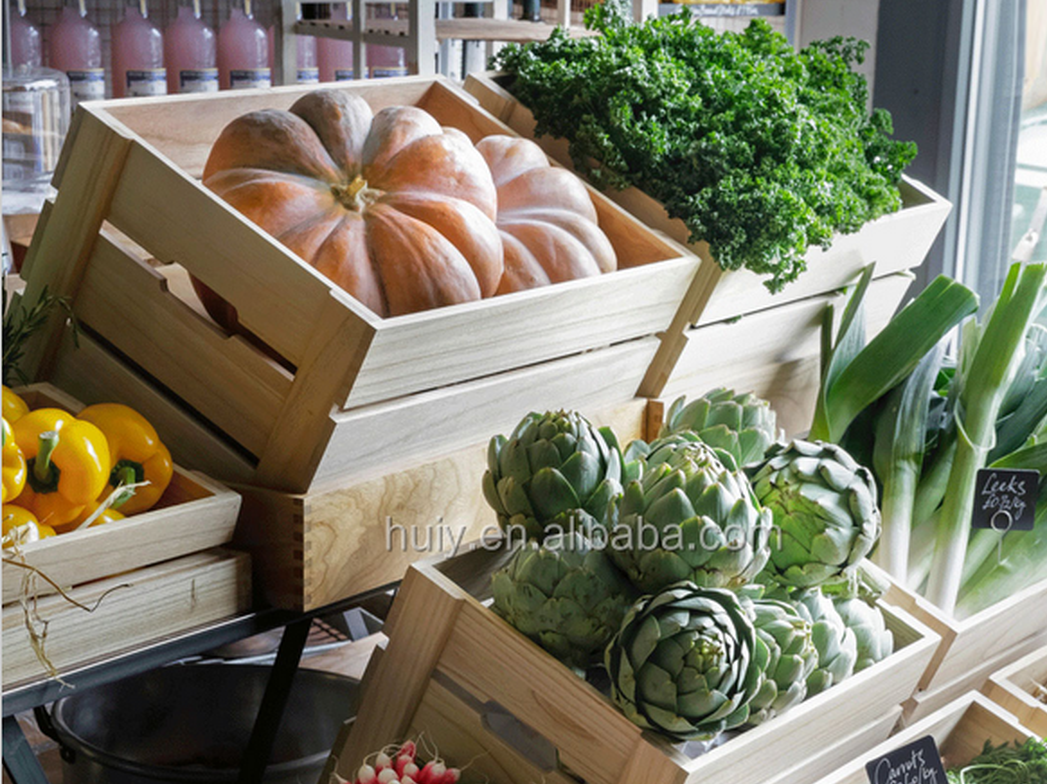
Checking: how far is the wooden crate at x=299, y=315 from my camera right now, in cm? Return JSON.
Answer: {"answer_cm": 140.6}
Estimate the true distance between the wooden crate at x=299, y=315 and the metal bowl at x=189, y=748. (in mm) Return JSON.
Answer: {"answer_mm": 489}
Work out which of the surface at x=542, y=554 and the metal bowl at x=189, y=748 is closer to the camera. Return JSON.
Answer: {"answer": "surface at x=542, y=554"}
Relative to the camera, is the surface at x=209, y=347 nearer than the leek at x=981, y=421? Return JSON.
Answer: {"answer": true}
